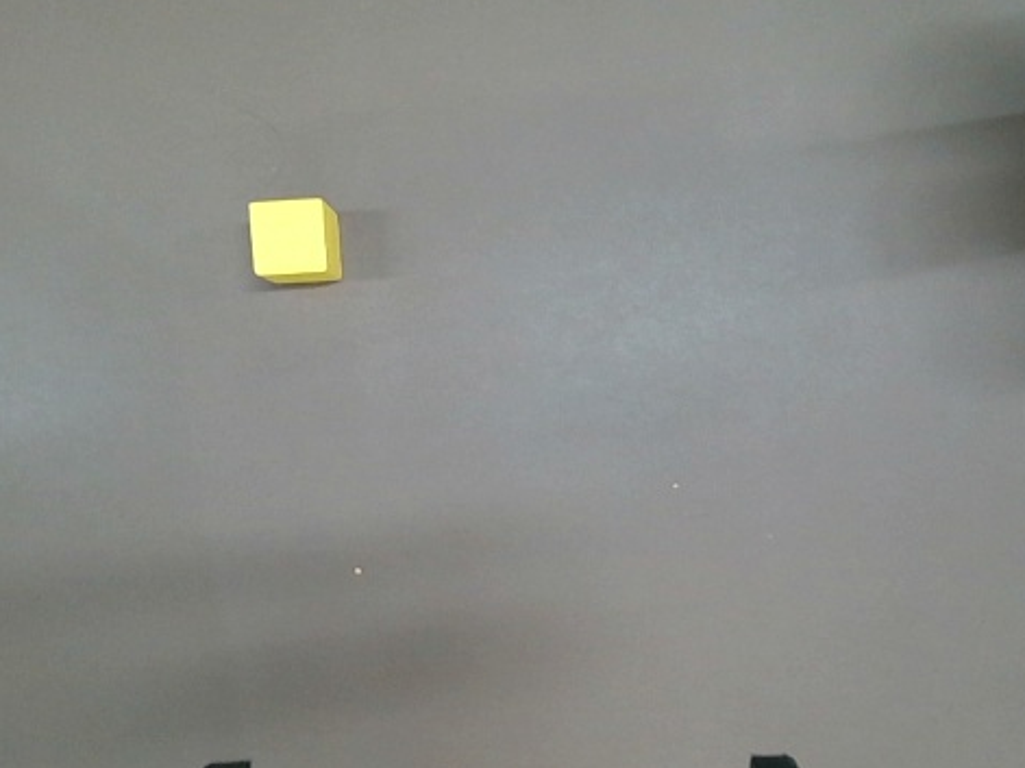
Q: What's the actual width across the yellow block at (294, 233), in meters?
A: 0.055 meters
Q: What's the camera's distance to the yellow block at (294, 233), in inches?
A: 22.0 inches
